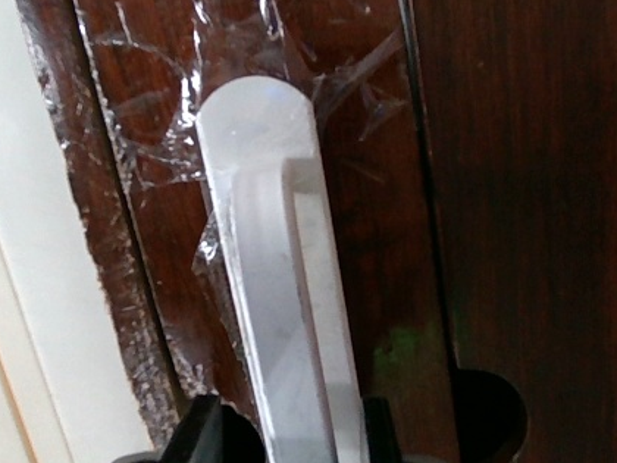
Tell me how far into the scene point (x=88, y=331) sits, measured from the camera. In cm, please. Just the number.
17.4
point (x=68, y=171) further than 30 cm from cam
no
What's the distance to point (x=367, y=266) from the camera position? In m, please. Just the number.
0.157
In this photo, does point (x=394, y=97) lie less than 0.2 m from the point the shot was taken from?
yes
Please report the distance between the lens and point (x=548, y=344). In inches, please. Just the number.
6.4
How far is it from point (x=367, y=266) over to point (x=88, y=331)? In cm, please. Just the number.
8.7
